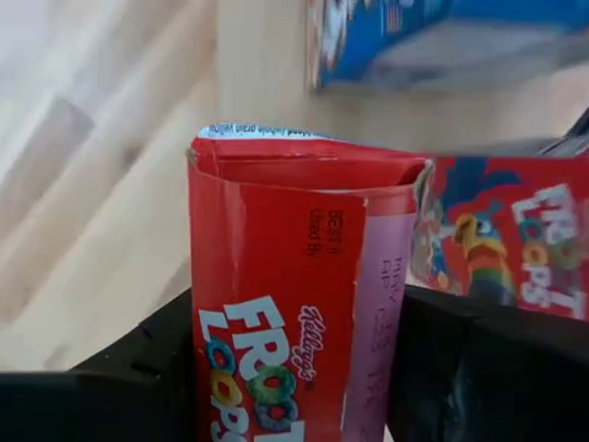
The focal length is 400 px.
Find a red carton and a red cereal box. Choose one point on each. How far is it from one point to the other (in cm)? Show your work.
Red carton: pixel (524, 233), depth ≈ 16.1 cm
Red cereal box: pixel (303, 204), depth ≈ 6.1 cm
Offset across the image ≈ 10.6 cm
Depth offset = 16.1 - 6.1 = 10.0 cm
Straight-line distance = √(offset across the image² + depth offset²) = √(10.6² + 10.0²) = 14.6 cm
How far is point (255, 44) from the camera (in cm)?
20.8
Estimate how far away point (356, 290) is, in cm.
6.5
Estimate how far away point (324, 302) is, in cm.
6.5
